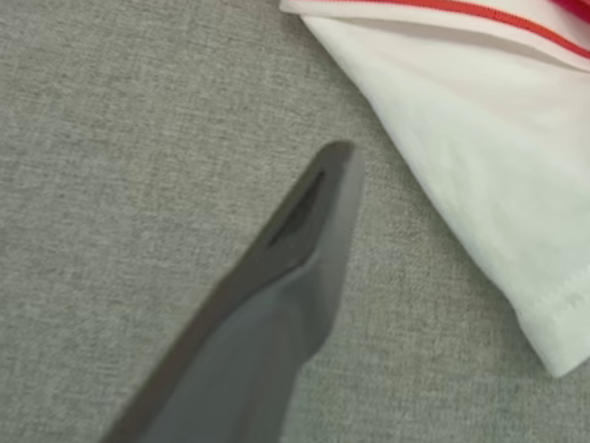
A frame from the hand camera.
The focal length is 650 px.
What's the depth of the spot at pixel (424,279) in this frame (m)? -> About 0.174 m
camera to the spot at pixel (119,174) distance pls
Report lengths in m. -> About 0.178 m
What's farther from the viewpoint: the spot at pixel (220,61) or the spot at pixel (569,312)? -> The spot at pixel (220,61)
Distance of the spot at pixel (569,291) relative to the spot at pixel (119,174) (m)? -> About 0.116 m
